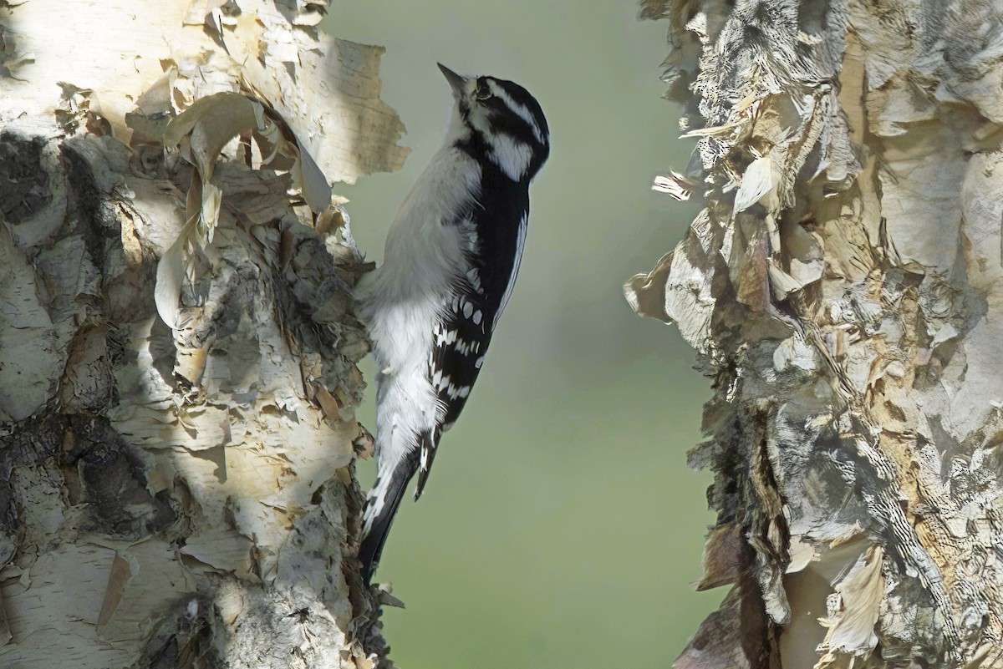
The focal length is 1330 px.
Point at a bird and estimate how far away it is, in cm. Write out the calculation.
Location: (445, 283)
Opposite edges: (364, 576), (505, 83)
Span in pixels = sqrt((505 - 364)^2 + (576 - 83)^2) = 513 px
Actual span: about 14.0 cm
Depth = focal length * actual span / span in pixels = 1330 * 14.0 / 513 = 36.3 cm
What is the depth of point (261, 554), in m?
0.263
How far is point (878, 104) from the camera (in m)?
0.263
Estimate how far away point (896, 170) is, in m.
0.264
